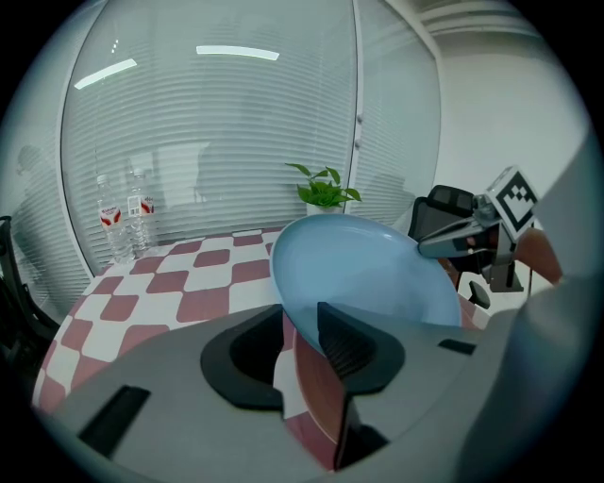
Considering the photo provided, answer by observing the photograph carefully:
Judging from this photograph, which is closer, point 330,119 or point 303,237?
point 303,237

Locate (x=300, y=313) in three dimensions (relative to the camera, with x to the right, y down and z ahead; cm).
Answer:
(0.0, 7.4, 12.6)

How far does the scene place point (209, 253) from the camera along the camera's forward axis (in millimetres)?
316

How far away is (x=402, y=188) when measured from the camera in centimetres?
77.0

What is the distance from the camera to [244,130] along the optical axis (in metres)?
0.346

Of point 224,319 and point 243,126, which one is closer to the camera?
point 224,319

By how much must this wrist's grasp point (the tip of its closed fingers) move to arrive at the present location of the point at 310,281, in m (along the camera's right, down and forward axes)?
(0.002, -0.003, 0.045)

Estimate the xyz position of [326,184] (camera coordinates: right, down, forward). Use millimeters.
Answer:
(77, -161, 417)

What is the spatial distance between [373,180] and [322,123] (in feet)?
1.201

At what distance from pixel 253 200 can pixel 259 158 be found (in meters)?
0.134

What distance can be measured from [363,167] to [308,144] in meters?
0.282

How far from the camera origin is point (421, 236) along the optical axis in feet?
2.622

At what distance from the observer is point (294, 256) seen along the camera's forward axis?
0.168 m

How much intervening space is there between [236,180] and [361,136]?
1.722 ft

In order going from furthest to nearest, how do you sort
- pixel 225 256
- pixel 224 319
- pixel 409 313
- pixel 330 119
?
pixel 330 119 > pixel 225 256 > pixel 409 313 > pixel 224 319

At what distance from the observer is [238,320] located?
0.250 feet

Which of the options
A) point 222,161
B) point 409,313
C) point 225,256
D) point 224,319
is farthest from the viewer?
point 222,161

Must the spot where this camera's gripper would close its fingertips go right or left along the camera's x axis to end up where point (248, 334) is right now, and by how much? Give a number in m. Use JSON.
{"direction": "left", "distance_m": 0.036}

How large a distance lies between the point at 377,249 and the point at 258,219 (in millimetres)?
393

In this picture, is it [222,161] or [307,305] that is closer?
[307,305]

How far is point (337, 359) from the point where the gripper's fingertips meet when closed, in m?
0.048

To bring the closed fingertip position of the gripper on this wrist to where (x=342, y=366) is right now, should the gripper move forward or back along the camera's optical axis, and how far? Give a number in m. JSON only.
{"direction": "back", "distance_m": 0.037}

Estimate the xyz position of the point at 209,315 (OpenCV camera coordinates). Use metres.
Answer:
(-0.133, 0.115, 0.170)

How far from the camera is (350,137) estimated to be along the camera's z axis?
48.6 centimetres

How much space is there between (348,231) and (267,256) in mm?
192

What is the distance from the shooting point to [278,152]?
1.372ft

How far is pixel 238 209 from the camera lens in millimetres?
439
